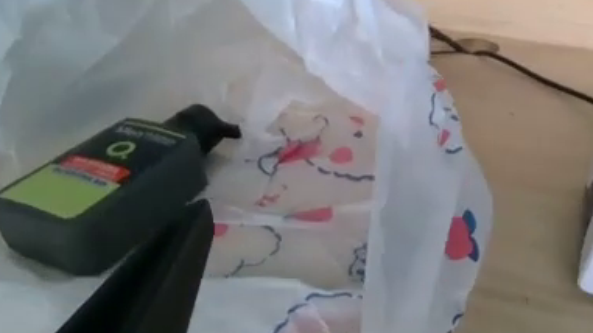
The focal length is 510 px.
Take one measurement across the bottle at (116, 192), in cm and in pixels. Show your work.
Physical span ≈ 14.6 cm
Edge pixels: (16, 251), (234, 124)
Span in the image = √((234 − 16)² + (251 − 124)²) = 252 px
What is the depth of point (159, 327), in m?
0.089
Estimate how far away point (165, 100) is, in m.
0.348
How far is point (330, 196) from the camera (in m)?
0.317
